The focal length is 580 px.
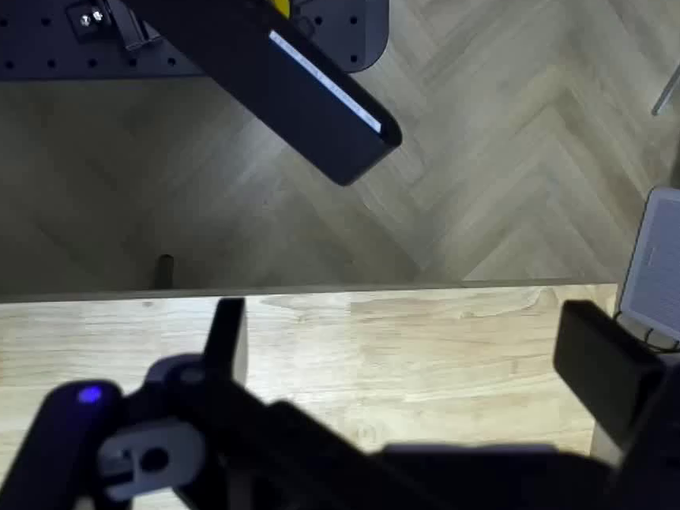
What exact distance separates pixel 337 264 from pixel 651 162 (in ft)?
2.891

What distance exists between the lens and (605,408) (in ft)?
0.463

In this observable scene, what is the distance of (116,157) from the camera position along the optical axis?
119.3cm

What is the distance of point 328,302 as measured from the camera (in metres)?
0.646

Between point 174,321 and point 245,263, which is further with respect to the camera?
point 245,263

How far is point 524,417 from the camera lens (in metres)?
0.762

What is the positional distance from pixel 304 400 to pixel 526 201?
3.381 ft

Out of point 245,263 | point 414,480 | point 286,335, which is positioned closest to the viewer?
point 414,480

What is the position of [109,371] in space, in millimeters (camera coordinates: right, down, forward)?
(-241, 122, 590)

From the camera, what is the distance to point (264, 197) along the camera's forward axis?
130.9cm

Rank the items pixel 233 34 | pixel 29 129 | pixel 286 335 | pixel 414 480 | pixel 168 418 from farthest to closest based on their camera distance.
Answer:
pixel 29 129, pixel 286 335, pixel 233 34, pixel 168 418, pixel 414 480

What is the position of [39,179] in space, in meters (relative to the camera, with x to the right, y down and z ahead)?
(-0.625, -0.157, 1.159)

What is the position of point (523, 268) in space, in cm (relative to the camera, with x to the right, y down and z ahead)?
(47.5, 3.4, 155.3)

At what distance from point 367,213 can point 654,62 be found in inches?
32.56

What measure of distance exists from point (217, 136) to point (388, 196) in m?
0.429

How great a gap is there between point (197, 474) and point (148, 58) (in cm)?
40.9

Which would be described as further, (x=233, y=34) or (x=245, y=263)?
(x=245, y=263)

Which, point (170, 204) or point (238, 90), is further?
point (170, 204)

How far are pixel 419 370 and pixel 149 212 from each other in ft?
2.555

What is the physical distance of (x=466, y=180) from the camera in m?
1.448

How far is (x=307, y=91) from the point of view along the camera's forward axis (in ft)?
0.813

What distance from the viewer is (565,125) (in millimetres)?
1488

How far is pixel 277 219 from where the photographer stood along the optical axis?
4.365 feet
